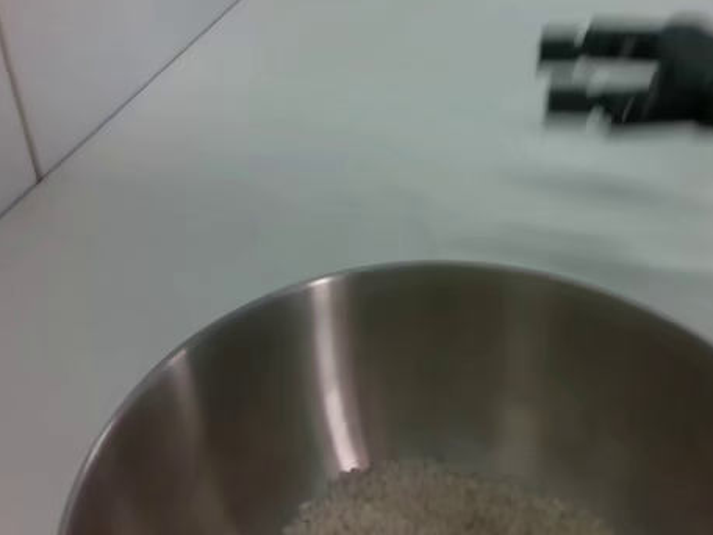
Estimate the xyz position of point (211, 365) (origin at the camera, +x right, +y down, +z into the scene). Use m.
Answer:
(-0.049, 0.033, 0.319)

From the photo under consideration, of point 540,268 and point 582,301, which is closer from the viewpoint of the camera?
point 582,301

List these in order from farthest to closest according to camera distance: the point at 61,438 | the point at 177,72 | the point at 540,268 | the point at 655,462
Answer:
1. the point at 177,72
2. the point at 540,268
3. the point at 61,438
4. the point at 655,462

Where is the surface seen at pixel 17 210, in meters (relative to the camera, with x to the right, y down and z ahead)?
(-0.189, -0.032, 0.530)

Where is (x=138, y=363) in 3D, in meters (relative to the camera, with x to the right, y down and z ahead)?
(-0.100, 0.044, 0.438)

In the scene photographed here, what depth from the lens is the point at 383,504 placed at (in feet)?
1.203

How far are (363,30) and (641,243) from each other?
0.950 ft

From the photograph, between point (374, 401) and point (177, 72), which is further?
point (177, 72)

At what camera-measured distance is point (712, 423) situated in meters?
0.327

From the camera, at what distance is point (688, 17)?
69.3 centimetres

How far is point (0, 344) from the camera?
17.70 inches

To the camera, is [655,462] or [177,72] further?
[177,72]

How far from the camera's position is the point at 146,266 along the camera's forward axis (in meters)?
0.492

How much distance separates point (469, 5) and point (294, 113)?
7.77 inches

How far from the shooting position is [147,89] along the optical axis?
632 mm

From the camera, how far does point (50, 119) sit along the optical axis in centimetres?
54.7

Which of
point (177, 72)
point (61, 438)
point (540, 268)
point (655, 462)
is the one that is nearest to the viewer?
point (655, 462)

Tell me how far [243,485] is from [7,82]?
0.281m

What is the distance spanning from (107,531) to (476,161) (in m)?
0.344

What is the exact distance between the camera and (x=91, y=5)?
55.7cm

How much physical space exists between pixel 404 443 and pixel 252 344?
8.1 cm

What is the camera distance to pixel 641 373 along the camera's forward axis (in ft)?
1.125

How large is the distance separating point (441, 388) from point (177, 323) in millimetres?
150
